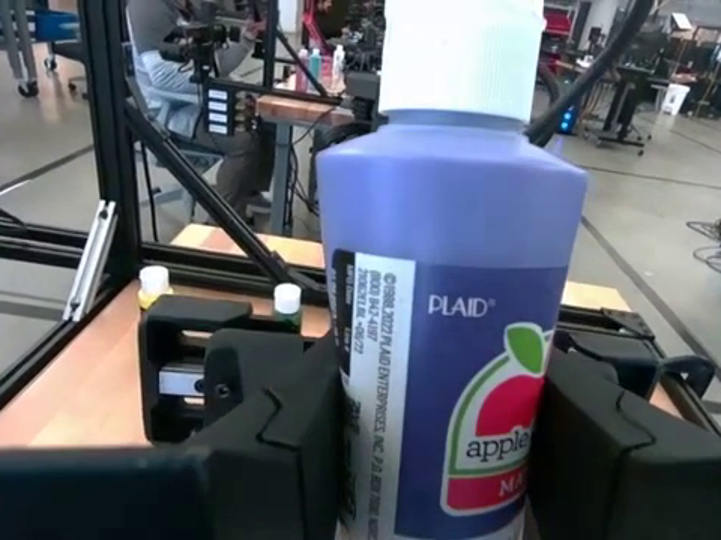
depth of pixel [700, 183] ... 488.4 cm
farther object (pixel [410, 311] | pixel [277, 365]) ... Pixel [277, 365]
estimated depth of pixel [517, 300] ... 7.3 cm
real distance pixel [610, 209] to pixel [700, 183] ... 185.6 cm
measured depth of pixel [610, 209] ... 388.3 cm
